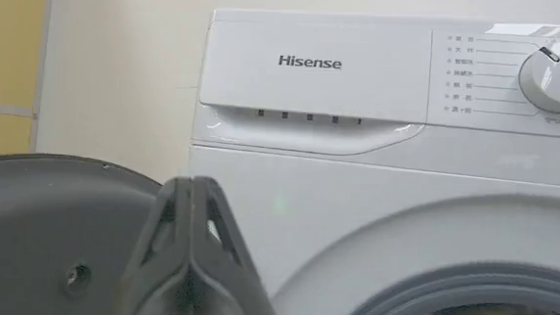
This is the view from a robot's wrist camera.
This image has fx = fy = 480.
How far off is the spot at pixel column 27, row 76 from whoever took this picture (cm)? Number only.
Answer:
95.4
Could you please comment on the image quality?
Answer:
The image is somewhat soft and grainy, with the small panel text hard to read.
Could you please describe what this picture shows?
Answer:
A dark gripper is in front of a white Hisense front-loading washing machine, with a round dark object on the left and a pale wall behind.
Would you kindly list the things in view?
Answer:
A white washing machine with a control knob, a dark gripper, a round dark object, a pale wall and a yellow area at the left edge.
